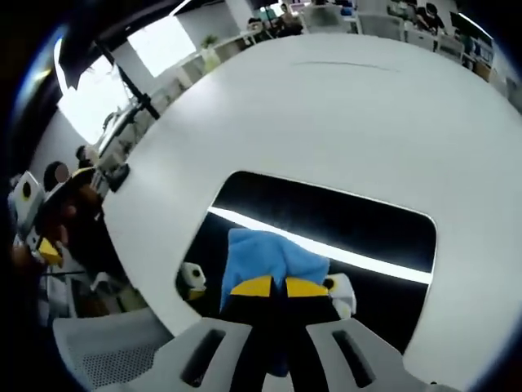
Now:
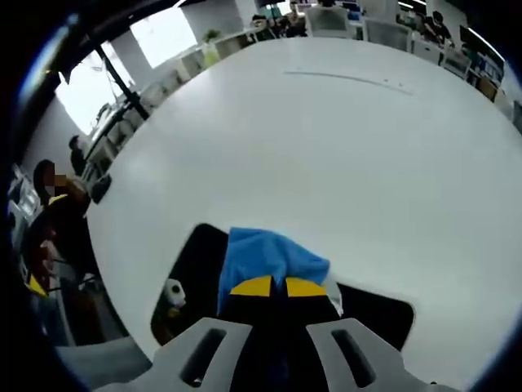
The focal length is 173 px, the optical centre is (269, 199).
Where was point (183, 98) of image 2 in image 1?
[198, 93]
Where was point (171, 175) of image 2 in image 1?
[200, 148]
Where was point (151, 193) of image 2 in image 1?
[179, 165]
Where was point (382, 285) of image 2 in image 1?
[403, 204]
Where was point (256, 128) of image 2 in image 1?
[275, 104]
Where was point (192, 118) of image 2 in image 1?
[213, 105]
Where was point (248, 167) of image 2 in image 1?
[274, 130]
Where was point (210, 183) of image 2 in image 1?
[241, 145]
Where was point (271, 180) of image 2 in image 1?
[295, 136]
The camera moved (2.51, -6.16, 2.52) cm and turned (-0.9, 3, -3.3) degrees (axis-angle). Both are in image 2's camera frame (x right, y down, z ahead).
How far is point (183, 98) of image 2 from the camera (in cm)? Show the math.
Same point in image 1: (198, 93)
Lens distortion: too large to triangulate
Depth ~ 41.5 cm
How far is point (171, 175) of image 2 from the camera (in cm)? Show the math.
Same point in image 1: (200, 148)
Lens distortion: too large to triangulate
Depth ~ 23.2 cm
